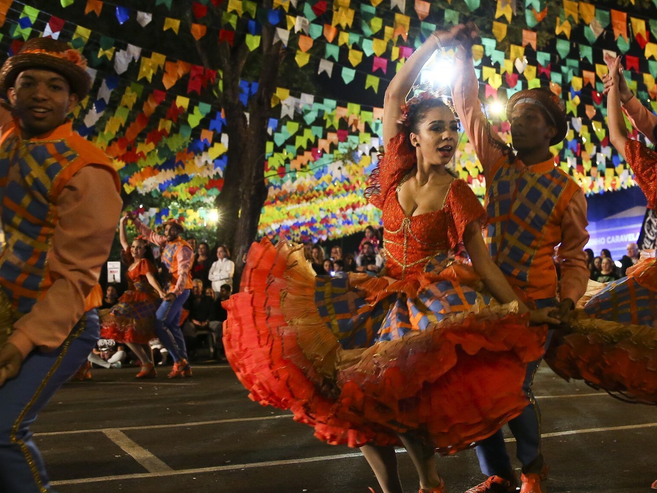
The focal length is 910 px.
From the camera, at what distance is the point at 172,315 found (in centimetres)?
1161

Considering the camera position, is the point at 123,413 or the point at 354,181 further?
the point at 354,181

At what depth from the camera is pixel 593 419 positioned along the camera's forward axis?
7511mm

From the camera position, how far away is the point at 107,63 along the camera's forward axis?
64.2 ft

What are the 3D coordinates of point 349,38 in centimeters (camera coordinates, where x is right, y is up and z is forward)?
(32, 322, 1428)

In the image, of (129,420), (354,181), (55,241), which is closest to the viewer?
(55,241)

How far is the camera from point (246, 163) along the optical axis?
58.4 feet

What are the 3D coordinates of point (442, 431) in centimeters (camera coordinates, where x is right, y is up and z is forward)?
(46, -76, 376)

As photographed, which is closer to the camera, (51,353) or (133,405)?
(51,353)

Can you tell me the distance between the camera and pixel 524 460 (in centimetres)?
450

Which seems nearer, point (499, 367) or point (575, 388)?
point (499, 367)

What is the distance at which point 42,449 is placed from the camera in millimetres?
6413

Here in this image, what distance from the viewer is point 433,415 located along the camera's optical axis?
12.3 feet

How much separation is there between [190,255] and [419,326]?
7687 mm

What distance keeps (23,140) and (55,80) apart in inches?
9.8

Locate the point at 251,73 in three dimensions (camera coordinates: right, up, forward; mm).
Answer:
(-1748, 3900, 20654)

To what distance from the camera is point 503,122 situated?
883 inches

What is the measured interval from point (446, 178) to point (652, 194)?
1.71 metres

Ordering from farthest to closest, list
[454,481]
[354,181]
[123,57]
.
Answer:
[354,181], [123,57], [454,481]

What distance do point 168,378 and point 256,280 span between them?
7492 mm

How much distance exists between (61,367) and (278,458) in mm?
3061

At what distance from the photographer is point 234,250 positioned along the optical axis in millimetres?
17912

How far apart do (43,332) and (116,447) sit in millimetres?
3594
